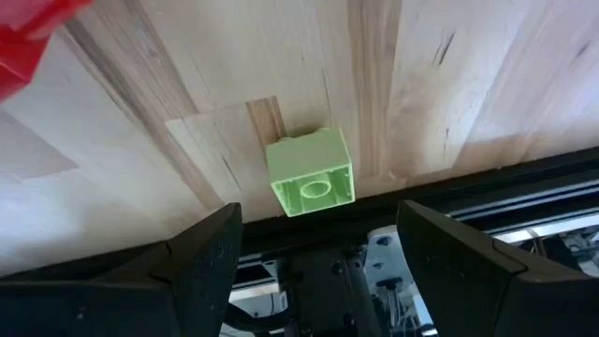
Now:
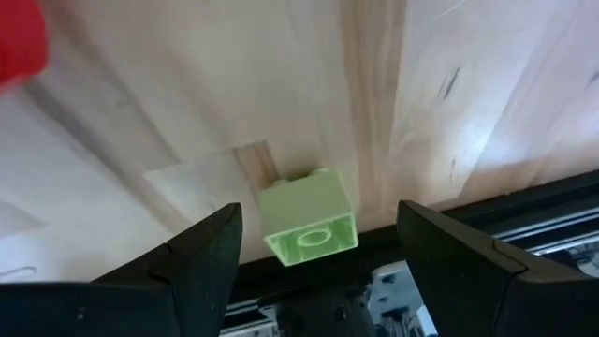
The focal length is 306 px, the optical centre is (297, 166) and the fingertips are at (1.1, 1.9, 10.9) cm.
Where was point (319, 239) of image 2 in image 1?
[320, 191]
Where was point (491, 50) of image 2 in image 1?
[483, 19]
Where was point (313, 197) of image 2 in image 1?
[315, 151]
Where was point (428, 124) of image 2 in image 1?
[423, 90]
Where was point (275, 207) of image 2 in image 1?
[280, 160]
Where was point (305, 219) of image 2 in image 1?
[308, 169]
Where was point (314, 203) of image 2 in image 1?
[316, 156]
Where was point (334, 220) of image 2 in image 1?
[334, 170]
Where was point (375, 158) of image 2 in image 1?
[374, 121]
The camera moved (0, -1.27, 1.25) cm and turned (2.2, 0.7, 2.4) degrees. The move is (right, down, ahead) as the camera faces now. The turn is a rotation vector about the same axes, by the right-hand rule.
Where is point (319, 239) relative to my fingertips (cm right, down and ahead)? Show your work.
In image 1: (320, 191)
Lens distortion: small
Corrected for the turn = (320, 191) rotated by (-2.2, -0.7, -2.4) degrees = (318, 202)
Shift in y = 202 - 239 = -37 px
Pixels from centre = 202 - 166 = 36 px
Depth = (focal length * move down - pixels from centre * move ahead) / shift = (306 * (-1.27) - 36 * 1.25) / (-37) = (-388.62 - 45) / (-37) = -433.62 / (-37) = 11.7 cm
Right of the camera = (x - centre x) * depth / focal length = (319 - 297) * 11.7 / 306 = 0.8 cm
Down from the camera = (y - centre y) * depth / focal length = (239 - 166) * 11.7 / 306 = 2.8 cm
From the fingertips = (right, down, depth) - fingertips = (0.8, 2.8, 11.7) - (1.1, 1.9, 10.9) = (-0.3, 0.9, 0.8) cm
Between the fingers? maybe
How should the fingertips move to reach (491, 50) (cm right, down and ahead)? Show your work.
In image 1: (483, 19)
Lens distortion: small
Corrected for the turn = (483, 19) rotated by (-2.2, -0.7, -2.4) degrees = (469, 27)
Shift in y = 27 - 50 = -23 px
Pixels from centre = 27 - 166 = -139 px
Depth = (focal length * move down - pixels from centre * move ahead) / shift = (306 * (-1.27) - (-139) * 1.25) / (-23) = (-388.62 - (-173.75)) / (-23) = -214.87 / (-23) = 9.3 cm
Right of the camera = (x - centre x) * depth / focal length = (491 - 297) * 9.3 / 306 = 5.9 cm
Down from the camera = (y - centre y) * depth / focal length = (50 - 166) * 9.3 / 306 = -3.5 cm
From the fingertips = (right, down, depth) - fingertips = (5.9, -3.5, 9.3) - (1.1, 1.9, 10.9) = (4.8, -5.4, -1.6) cm
Between the fingers? no
